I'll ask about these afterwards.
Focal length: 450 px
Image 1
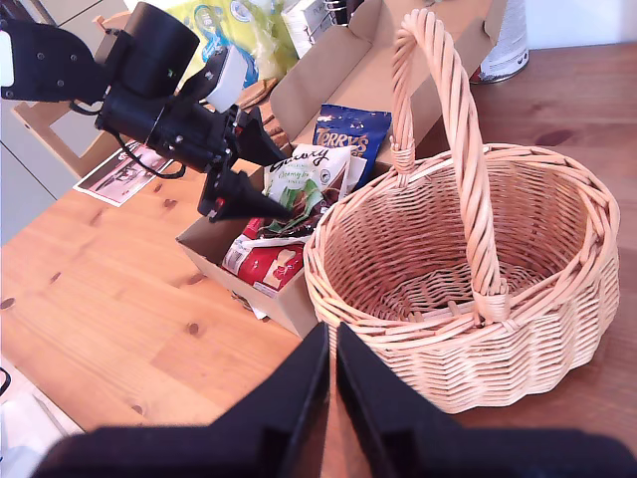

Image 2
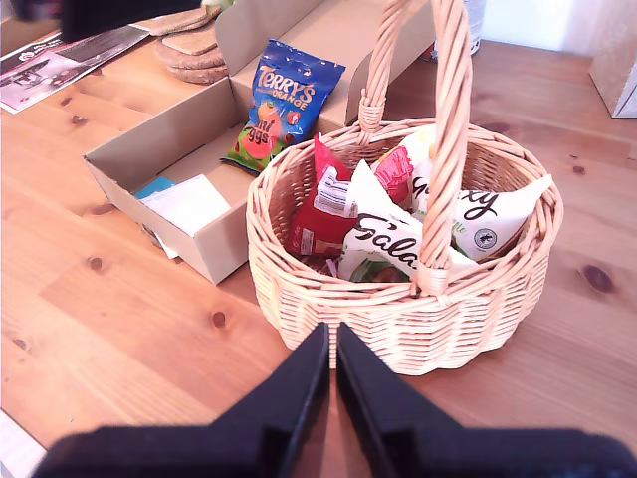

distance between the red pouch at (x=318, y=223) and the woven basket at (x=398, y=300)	12cm
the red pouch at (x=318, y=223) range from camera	36cm
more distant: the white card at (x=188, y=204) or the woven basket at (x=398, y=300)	the white card
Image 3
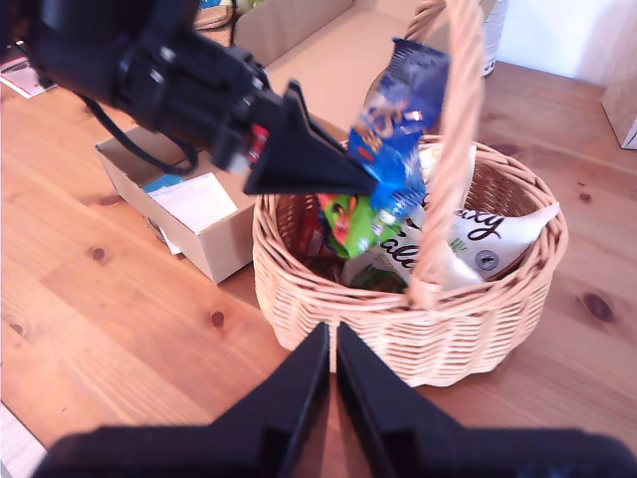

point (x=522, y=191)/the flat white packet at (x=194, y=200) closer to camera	point (x=522, y=191)
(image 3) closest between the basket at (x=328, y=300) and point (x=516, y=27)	the basket at (x=328, y=300)
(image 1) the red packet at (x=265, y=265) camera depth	49cm
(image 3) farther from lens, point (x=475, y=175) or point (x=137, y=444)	point (x=475, y=175)
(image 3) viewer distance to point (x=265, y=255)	29cm
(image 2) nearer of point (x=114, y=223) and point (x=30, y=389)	point (x=30, y=389)
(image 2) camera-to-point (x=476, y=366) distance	34cm
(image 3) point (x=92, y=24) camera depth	22cm
